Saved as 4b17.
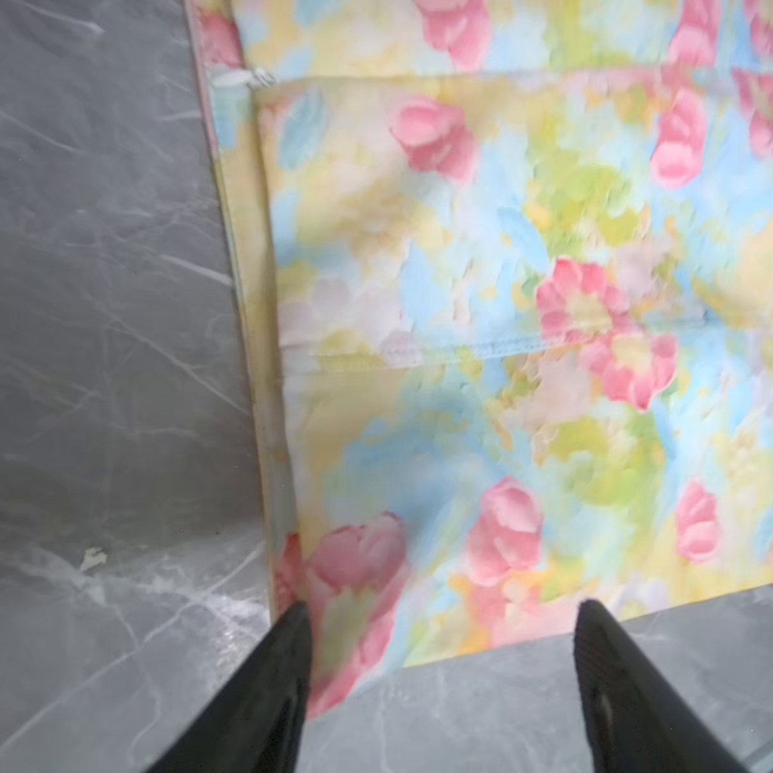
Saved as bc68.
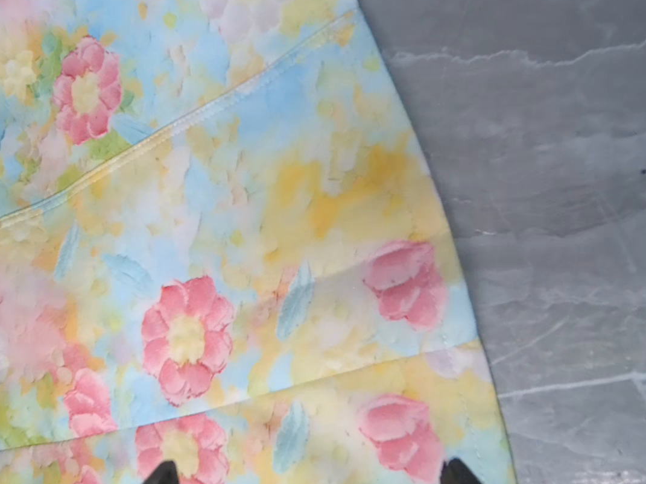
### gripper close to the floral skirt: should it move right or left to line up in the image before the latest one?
right

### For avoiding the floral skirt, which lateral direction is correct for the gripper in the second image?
right

